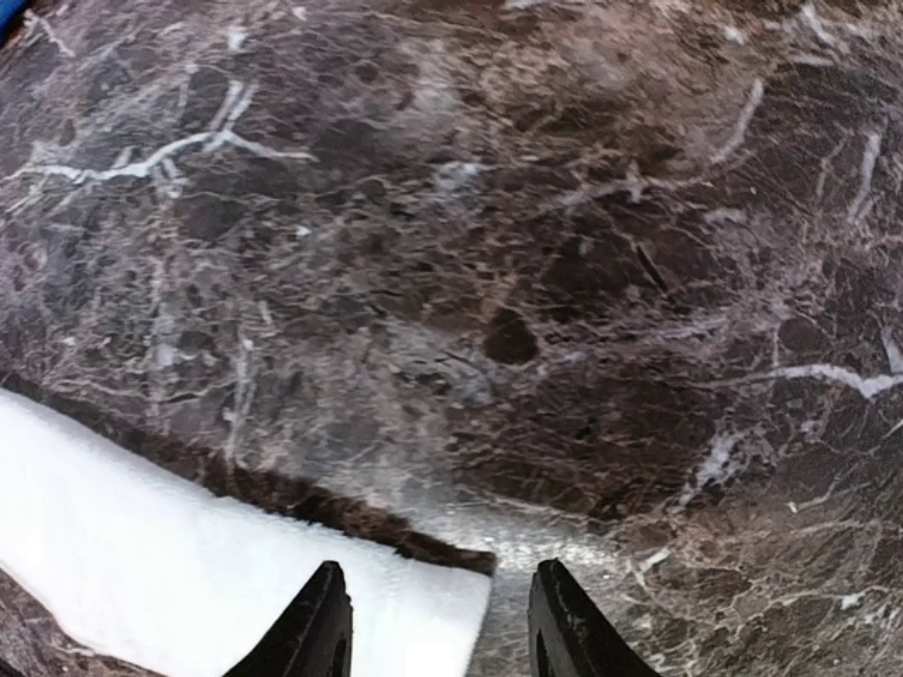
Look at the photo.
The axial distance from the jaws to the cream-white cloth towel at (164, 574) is 0.047 m.
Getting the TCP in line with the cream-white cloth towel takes 0.120 m to the left and 0.079 m down.
